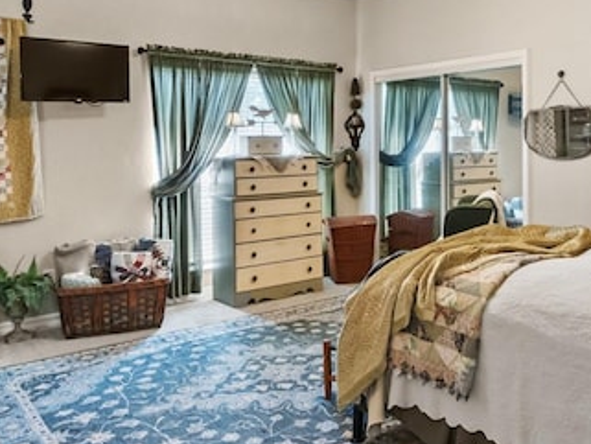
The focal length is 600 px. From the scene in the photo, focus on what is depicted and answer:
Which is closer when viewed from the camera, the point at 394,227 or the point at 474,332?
the point at 474,332

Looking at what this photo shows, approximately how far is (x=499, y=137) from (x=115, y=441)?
3403mm

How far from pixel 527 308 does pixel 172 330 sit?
300cm

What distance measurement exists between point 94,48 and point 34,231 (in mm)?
1374

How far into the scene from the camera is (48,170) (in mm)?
4747

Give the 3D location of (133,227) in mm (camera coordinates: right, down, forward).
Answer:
(-1238, 12, 5120)

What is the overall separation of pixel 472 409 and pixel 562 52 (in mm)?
3011

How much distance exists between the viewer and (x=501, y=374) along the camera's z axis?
2.05 m

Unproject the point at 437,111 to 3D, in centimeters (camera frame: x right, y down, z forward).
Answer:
(129, -100, 528)

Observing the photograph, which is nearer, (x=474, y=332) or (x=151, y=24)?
(x=474, y=332)

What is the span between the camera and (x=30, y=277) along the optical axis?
14.8 ft

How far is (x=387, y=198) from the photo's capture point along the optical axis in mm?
5932

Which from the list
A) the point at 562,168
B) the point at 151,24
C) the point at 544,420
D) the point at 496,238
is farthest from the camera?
the point at 151,24

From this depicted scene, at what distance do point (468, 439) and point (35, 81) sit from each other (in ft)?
12.2

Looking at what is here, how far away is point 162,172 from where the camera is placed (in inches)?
203

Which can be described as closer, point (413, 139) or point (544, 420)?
point (544, 420)

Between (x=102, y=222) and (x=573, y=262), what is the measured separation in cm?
369

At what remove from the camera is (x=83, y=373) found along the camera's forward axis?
12.4 feet

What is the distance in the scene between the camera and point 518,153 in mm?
4547

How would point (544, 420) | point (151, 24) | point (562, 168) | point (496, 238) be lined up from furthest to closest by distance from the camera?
1. point (151, 24)
2. point (562, 168)
3. point (496, 238)
4. point (544, 420)

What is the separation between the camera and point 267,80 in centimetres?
553

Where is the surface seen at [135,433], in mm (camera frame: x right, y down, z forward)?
(-676, 913, 3004)

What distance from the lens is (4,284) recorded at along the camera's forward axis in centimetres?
441
